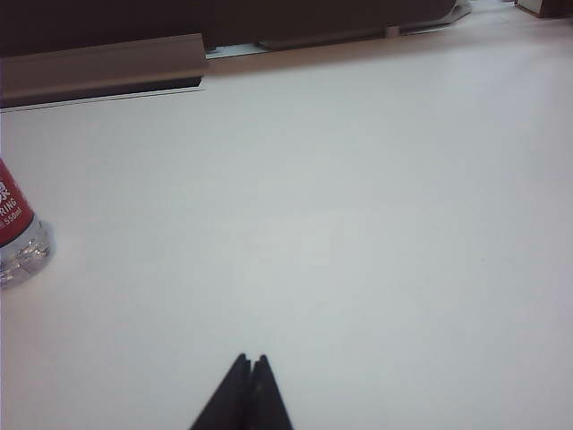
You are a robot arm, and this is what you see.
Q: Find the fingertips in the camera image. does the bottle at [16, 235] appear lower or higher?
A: higher
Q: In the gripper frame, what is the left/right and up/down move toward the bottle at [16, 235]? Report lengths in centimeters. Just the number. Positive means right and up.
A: -20.4, -9.4
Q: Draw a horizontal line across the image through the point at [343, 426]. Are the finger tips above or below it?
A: above
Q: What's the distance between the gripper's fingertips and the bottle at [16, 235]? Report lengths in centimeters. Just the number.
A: 29.4
